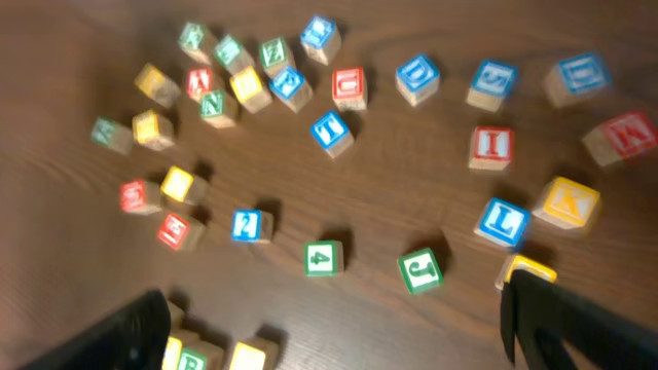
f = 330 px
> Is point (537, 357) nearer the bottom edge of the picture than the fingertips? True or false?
True.
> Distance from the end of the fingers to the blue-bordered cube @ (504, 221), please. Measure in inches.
Estimated at 8.9in.
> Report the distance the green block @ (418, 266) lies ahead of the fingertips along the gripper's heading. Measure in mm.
That'd be 155mm.
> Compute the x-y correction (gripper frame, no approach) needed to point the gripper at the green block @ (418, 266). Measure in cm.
The alignment correction needed for the green block @ (418, 266) in the gripper's frame is 7.7cm right and 10.9cm down.
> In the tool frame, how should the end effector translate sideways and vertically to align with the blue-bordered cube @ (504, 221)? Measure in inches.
You'd move 5.6in right and 2.7in down.
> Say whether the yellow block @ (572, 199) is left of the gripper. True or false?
false
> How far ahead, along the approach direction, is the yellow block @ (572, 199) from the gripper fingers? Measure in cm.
I'd say 15.9cm.
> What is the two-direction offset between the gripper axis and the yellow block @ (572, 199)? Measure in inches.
It's 7.5in right and 1.9in down in the gripper's frame.
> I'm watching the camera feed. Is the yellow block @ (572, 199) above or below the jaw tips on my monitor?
The yellow block @ (572, 199) appears above the jaw tips in the image.
